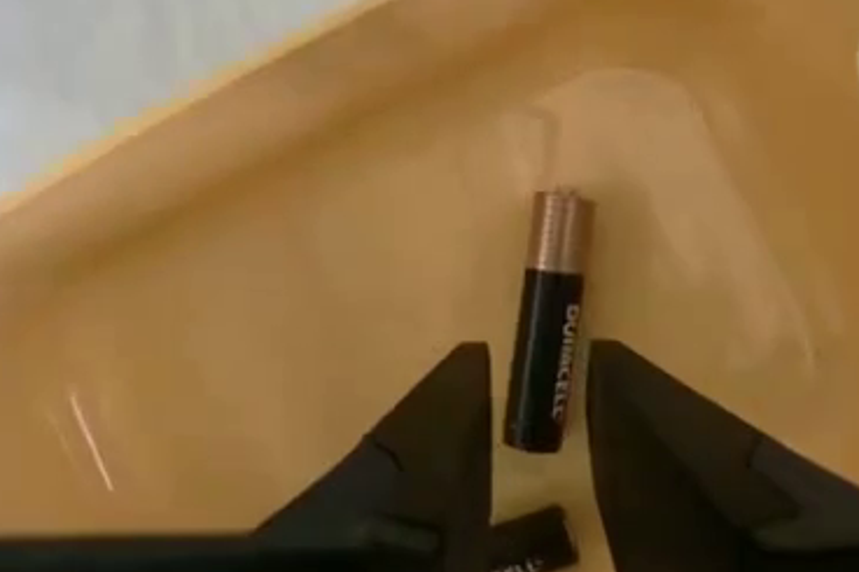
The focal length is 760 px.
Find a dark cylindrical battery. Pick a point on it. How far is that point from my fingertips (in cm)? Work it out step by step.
Where the fingertips would meet: pixel (539, 386), depth: about 10.9 cm
Dark cylindrical battery: pixel (545, 363), depth: about 12.4 cm
Ahead = object depth - fingertip depth = 12.4 - 10.9 = 1.5 cm
Right of the fingertips: about 0.2 cm
Down from the fingertips: about -0.1 cm
Total distance = sqrt(ahead^2 + right^2 + down^2) = sqrt(1.5^2 + 0.2^2 + (-0.1)^2) = 1.5 cm
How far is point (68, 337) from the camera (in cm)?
13.9
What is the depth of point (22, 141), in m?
0.153
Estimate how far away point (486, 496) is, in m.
0.095
